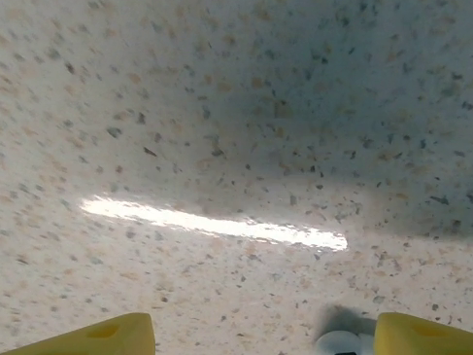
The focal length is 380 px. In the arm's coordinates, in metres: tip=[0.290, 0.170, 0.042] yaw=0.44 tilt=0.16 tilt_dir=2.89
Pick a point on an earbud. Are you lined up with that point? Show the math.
Earbud: at (344, 353)
Going straight down, the gripper lands at: (275, 262)
Error right in the image: about 0.023 m
Error up in the image: about -0.025 m
Image right, in the arm's axes = (cos(yaw), sin(yaw)) = (cos(0.44), sin(0.44)) = (0.905, 0.426)
Image up, in the arm's axes = (-sin(yaw), cos(yaw)) = (-0.426, 0.905)
Move = error right * image right + error up * image up = 0.023 * (0.905, 0.426) + (-0.025) * (-0.426, 0.905) = (0.031, -0.013) m
Goal = tip + move = (0.290, 0.170) + (0.031, -0.013) = (0.321, 0.157) m
Length of the move = sqrt(0.031^2 + (-0.013)^2) = 0.034 m
Lined up (within 0.02 m)? 0.034 >= 0.02, so no
